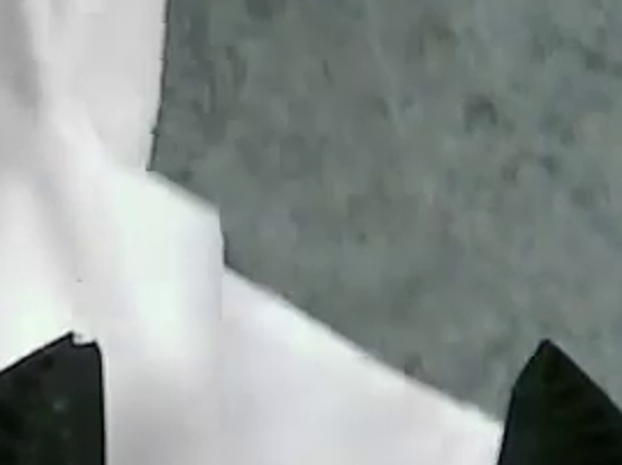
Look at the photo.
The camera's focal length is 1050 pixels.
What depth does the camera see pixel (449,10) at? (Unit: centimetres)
24.4 cm
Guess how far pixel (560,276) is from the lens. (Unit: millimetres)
268 mm
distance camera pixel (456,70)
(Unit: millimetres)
248 mm
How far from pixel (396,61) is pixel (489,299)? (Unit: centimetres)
6.3 cm
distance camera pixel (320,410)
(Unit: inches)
9.6 in
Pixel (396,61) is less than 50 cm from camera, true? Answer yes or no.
yes
